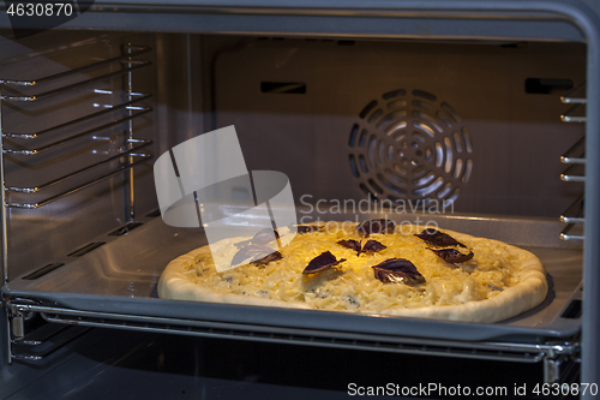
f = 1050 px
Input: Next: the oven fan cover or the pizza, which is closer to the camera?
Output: pizza
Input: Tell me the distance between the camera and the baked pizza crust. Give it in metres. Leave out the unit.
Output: 0.828
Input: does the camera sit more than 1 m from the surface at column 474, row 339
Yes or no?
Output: No
